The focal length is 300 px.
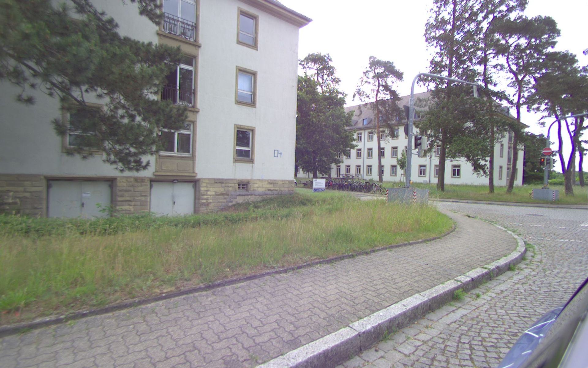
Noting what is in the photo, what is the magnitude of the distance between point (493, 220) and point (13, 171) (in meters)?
19.3

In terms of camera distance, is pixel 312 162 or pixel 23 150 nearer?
pixel 23 150

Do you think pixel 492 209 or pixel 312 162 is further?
pixel 312 162

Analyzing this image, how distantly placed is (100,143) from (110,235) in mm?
3515

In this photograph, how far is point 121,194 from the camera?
14815mm

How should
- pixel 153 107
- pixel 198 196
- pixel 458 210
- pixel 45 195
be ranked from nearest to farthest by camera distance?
pixel 153 107 < pixel 45 195 < pixel 458 210 < pixel 198 196

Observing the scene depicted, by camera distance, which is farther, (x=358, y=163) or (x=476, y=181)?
(x=358, y=163)

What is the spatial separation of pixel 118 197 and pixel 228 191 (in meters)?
5.82

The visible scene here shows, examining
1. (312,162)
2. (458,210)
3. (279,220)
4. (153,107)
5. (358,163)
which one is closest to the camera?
(279,220)

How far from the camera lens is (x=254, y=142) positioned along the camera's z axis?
19473 mm

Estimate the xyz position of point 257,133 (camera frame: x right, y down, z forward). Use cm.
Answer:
(-208, -291, 1964)

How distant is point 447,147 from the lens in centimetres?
2973

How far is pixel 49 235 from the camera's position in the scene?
4.65 metres

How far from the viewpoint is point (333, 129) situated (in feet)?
112

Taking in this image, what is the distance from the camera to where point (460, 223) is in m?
10.3

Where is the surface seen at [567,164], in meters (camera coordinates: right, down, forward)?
(25.73, -1.43, 28.17)

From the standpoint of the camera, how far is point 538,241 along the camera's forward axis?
8294mm

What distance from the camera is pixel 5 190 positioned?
1221cm

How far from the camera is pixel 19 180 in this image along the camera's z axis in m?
12.5

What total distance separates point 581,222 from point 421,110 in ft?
68.9

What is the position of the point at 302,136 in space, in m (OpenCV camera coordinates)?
(1.33, -4.71, 33.59)

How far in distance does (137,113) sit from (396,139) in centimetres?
5640

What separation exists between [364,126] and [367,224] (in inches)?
2396
